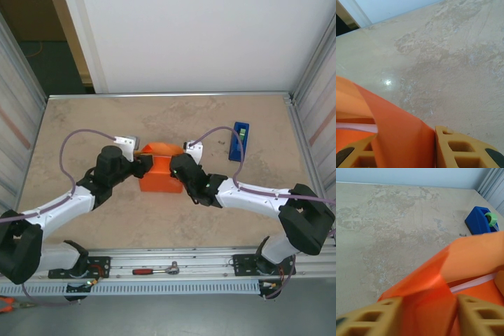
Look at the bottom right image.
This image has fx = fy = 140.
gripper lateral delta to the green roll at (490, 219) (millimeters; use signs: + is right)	190
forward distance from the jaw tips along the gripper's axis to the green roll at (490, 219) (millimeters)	345
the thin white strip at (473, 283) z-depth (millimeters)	137
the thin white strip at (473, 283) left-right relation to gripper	right
